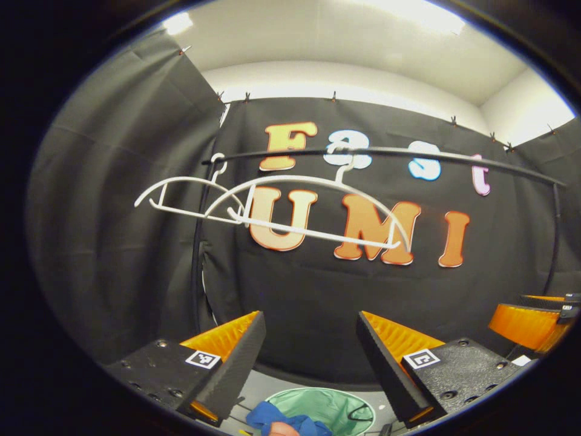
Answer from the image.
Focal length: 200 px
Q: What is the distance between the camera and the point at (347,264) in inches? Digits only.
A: 31
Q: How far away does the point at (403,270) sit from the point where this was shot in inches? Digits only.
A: 28
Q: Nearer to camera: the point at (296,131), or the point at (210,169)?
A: point at (210,169)
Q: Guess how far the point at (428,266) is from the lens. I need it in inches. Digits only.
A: 27
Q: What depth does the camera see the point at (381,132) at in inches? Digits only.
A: 32
